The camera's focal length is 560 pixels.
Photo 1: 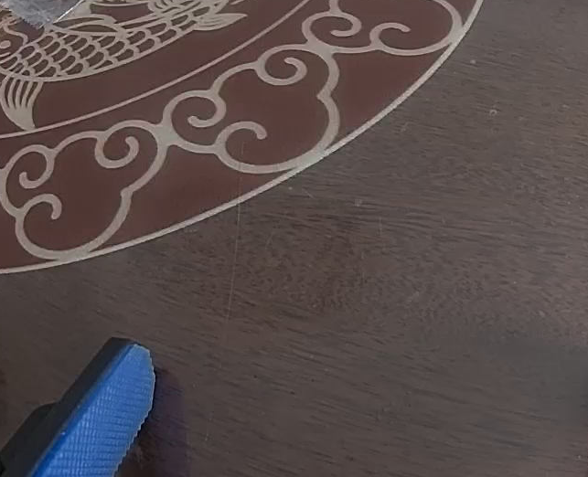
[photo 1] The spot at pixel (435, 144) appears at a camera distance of 0.15 m.
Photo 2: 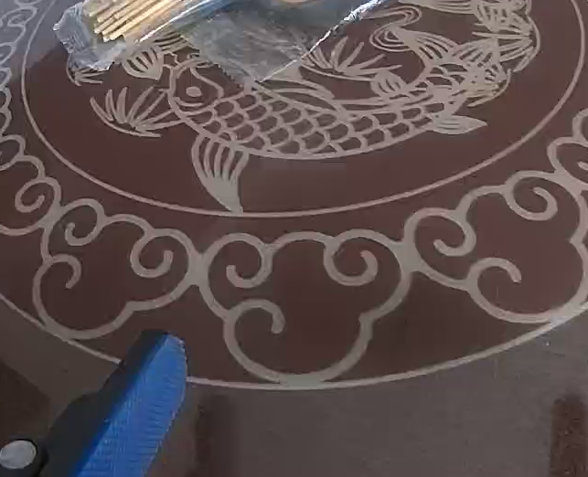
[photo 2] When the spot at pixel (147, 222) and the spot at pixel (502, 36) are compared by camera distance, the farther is the spot at pixel (502, 36).
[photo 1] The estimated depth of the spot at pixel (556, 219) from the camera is 0.13 m.
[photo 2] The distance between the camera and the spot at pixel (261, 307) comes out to 0.15 m.
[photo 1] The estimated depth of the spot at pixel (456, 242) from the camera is 0.13 m.
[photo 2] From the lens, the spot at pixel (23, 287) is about 0.16 m away.
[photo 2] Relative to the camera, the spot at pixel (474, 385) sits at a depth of 0.13 m.
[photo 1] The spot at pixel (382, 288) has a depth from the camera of 0.13 m.
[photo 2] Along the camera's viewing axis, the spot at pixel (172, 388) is 0.11 m out.
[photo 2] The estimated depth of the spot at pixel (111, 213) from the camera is 0.18 m.
